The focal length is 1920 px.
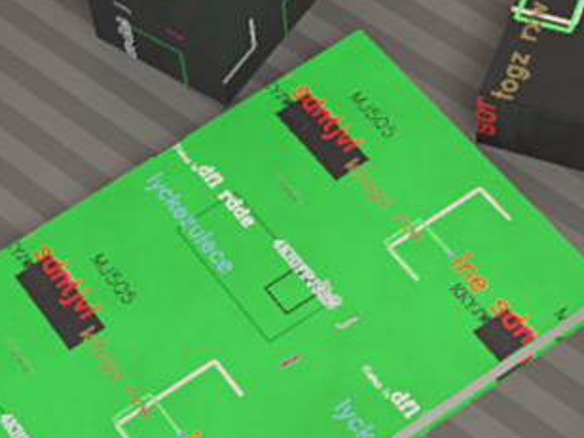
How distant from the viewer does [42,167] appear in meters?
0.667

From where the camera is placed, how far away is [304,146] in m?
0.648

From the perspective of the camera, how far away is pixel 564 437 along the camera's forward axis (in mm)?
603

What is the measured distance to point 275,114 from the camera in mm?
655

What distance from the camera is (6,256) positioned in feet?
2.071

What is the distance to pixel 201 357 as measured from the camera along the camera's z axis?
0.608 m

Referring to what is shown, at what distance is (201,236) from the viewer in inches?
24.86

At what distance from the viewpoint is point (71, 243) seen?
24.90 inches

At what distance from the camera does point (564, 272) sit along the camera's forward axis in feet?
2.025
